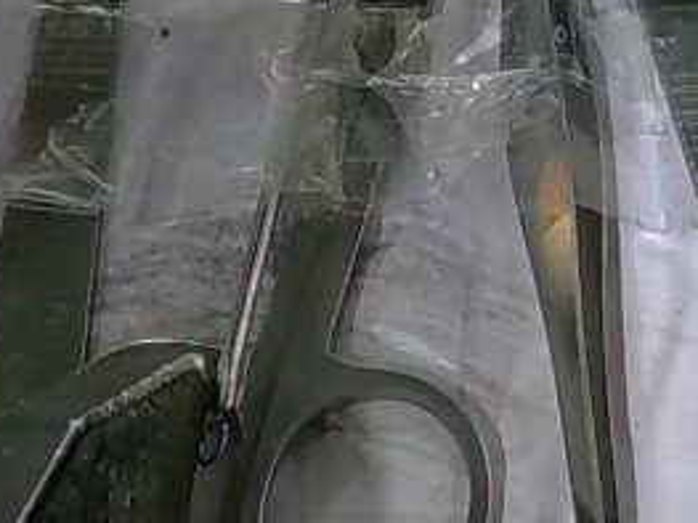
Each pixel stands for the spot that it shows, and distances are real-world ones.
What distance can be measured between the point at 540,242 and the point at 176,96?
0.047m

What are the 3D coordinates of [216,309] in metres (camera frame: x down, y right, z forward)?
(0.005, -0.013, 0.108)

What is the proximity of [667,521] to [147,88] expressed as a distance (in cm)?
7.8

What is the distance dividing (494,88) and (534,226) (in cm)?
2.2

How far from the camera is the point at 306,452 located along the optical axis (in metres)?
0.096

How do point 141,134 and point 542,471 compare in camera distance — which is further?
point 141,134

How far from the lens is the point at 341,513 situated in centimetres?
9.3

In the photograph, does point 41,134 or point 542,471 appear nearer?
point 542,471

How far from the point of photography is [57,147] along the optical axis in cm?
12.3

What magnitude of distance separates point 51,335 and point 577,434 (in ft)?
0.172

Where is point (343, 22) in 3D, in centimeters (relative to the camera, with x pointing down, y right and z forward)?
(-2.9, -0.1, 12.9)

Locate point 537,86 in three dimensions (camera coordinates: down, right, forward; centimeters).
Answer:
(-2.0, 2.2, 12.1)

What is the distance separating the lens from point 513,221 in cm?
10.9

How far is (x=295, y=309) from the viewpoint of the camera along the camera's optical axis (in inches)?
4.13

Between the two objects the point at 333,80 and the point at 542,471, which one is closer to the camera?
the point at 542,471

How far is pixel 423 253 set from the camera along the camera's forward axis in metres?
0.108

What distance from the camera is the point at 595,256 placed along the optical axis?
105 millimetres

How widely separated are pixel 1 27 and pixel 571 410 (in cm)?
8.9

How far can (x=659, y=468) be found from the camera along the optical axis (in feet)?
0.297

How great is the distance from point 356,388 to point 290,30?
5.1cm

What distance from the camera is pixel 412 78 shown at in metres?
0.127
